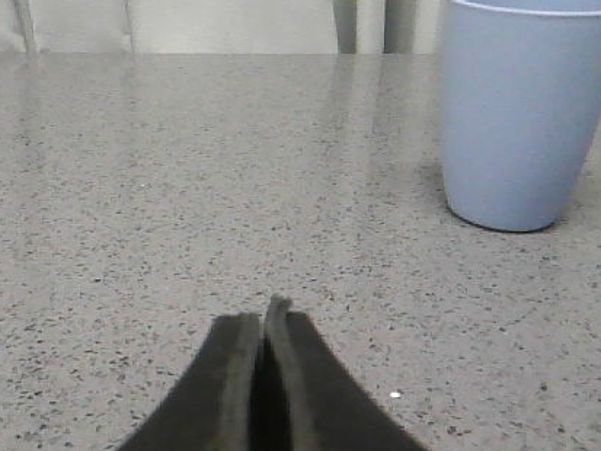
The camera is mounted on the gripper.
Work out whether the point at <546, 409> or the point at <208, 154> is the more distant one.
the point at <208, 154>
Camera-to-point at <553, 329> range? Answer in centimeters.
27.6 cm
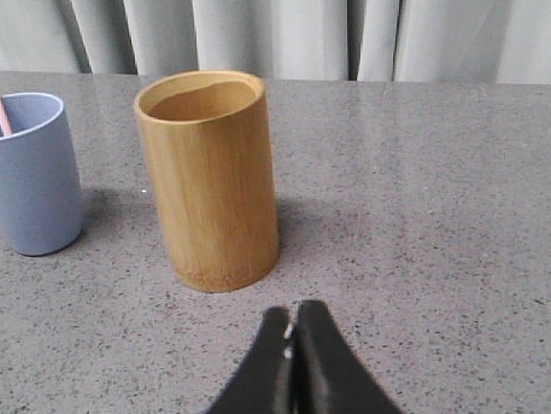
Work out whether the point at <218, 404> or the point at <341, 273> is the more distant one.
the point at <341, 273>
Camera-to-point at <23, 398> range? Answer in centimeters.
34.5 cm
